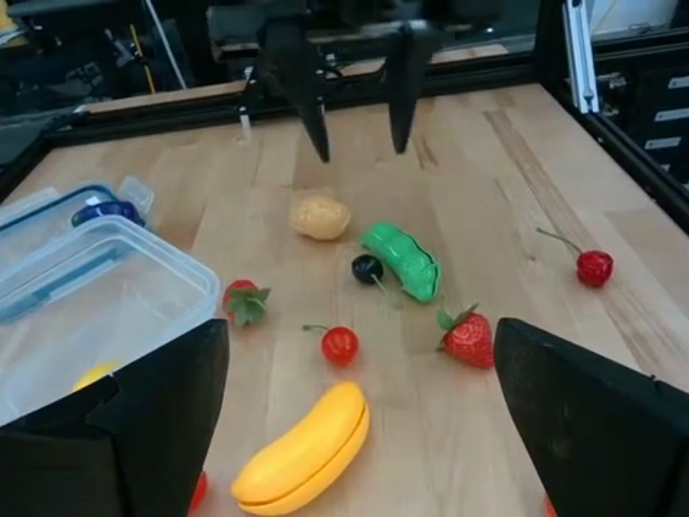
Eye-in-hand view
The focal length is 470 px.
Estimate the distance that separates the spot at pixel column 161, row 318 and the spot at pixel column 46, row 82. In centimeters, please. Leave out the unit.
319.2
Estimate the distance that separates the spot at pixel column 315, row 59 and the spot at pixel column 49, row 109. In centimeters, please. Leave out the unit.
341.8
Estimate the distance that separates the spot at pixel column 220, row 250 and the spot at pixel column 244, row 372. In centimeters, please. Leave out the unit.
14.9
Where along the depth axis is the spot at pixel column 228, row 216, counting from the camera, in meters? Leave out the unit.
0.476
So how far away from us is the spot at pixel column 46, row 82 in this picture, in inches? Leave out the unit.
109.8
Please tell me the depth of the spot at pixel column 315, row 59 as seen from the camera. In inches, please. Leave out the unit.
11.4
